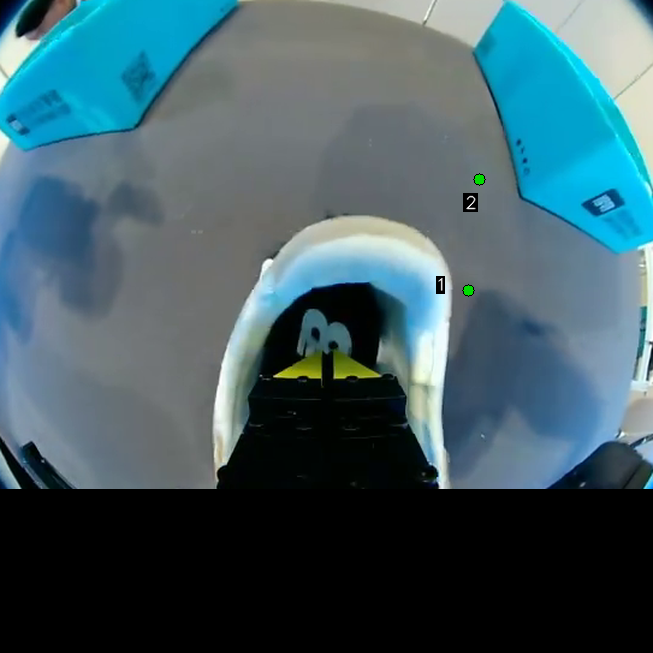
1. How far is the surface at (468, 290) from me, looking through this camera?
17.9 centimeters.
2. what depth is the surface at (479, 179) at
20.7 centimeters.
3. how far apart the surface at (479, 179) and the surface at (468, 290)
10.9 centimeters.
